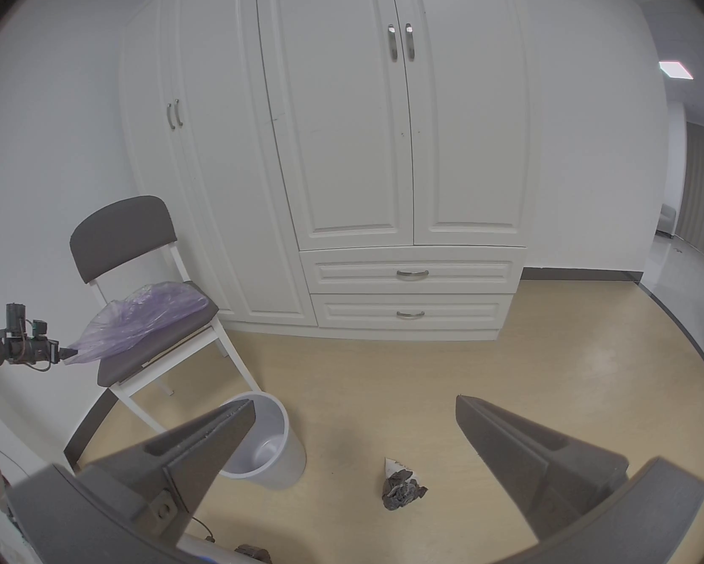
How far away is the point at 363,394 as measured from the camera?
0.729 m

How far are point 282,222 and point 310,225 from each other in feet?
0.338

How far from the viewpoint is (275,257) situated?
0.810m

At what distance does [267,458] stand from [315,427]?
7.48 inches

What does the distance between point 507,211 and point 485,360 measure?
572 millimetres

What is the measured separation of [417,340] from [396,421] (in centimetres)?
37.7

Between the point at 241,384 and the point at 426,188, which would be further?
the point at 241,384

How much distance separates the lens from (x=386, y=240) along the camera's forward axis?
70.4 centimetres

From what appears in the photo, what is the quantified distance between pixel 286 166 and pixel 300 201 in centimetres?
11.9

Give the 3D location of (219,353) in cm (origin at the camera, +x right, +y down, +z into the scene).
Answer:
(-67.7, 35.8, 97.4)

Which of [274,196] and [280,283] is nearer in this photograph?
[274,196]

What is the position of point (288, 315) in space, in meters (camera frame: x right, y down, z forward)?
(-0.288, 0.148, 0.961)

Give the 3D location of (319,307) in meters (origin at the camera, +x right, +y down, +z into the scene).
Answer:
(-0.133, 0.104, 0.902)

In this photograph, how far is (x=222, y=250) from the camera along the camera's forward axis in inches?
32.89

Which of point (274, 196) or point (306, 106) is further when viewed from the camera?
point (274, 196)

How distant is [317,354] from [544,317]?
116.6cm

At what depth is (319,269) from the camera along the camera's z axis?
0.803 meters

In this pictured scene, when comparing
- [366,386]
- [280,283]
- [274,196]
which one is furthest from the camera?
[280,283]

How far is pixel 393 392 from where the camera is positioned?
72.2 centimetres

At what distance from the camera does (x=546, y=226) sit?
1.033 m

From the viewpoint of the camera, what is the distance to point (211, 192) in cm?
70.7

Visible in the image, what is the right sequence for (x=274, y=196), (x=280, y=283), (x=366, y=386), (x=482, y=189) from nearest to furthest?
(x=482, y=189)
(x=274, y=196)
(x=366, y=386)
(x=280, y=283)

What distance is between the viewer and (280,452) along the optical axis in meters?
0.373
